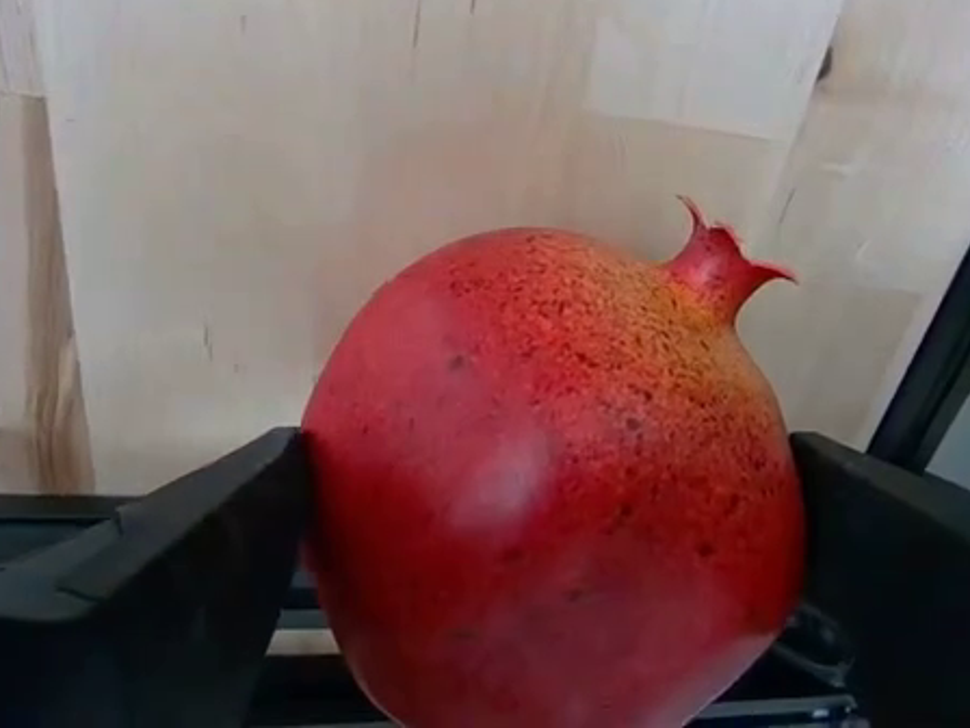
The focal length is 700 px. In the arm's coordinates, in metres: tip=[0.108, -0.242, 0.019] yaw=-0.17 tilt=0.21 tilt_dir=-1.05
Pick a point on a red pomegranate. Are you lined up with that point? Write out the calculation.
Red pomegranate: pixel (557, 488)
Where the gripper would land: (561, 465)
Offset right in the image: about -0.007 m
Offset up in the image: about 0.018 m (as if seen from straight overhead; perspective puts the point's pixel below the landing spot)
Image right, in the arm's axes = (cos(yaw), sin(yaw)) = (cos(-0.17), sin(-0.17)) = (0.986, -0.169)
Image up, in the arm's axes = (-sin(yaw), cos(yaw)) = (0.169, 0.986)
Move = offset right * image right + offset up * image up = -0.007 * (0.986, -0.169) + 0.018 * (0.169, 0.986) = (-0.004, 0.019) m
New position = tip + move = (0.108, -0.242) + (-0.004, 0.019) = (0.104, -0.223) m
Distance to move = sqrt((-0.004)^2 + 0.019^2) = 0.019 m
Lined up (within 0.02 m)? 0.019 < 0.02, so yes
